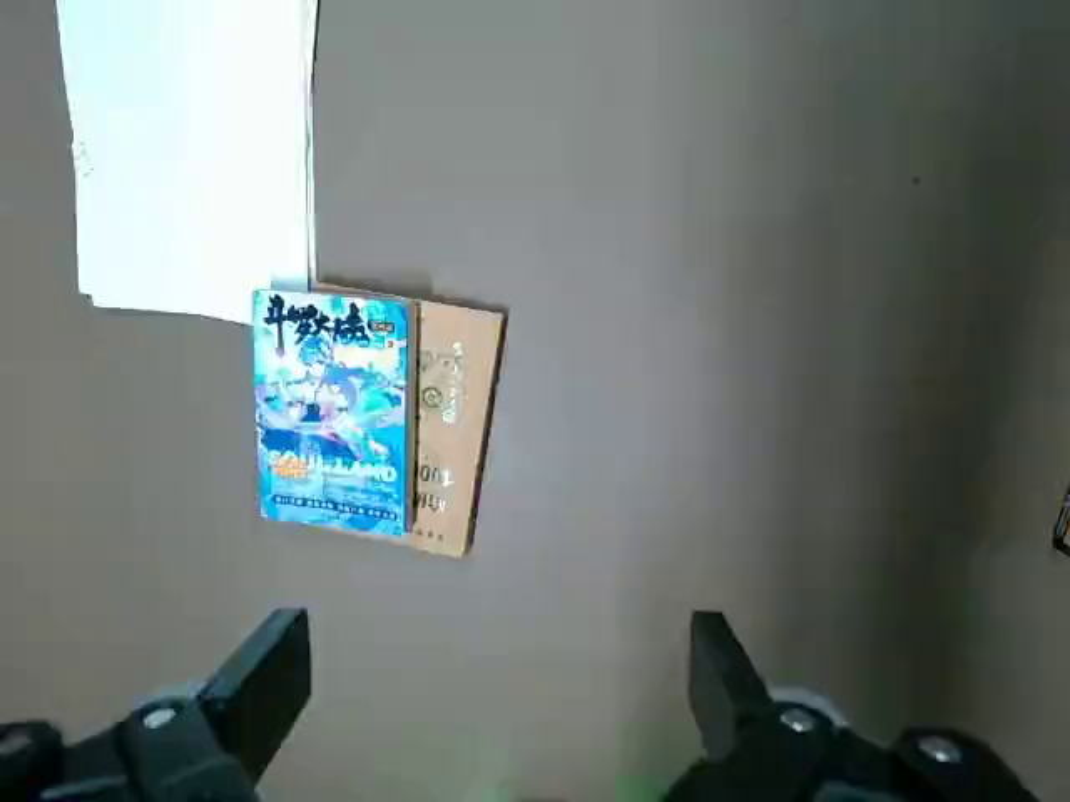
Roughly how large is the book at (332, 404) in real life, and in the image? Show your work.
Real size ≈ 21.0 cm
Edge pixels: (331, 524), (334, 294)
Apparent size = √((334 - 331)² + (524 - 294)²) = 230 px
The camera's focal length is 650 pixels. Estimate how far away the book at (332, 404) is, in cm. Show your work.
Depth = focal length · real size / apparent size = 650 · 21.0 / 230 = 59.3 cm
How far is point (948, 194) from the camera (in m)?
0.506
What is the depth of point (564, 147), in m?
0.530
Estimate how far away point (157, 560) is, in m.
0.665
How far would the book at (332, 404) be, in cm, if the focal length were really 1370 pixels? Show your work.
Depth = focal length · real size / apparent size = 1370 · 21.0 / 230 = 125.1 cm
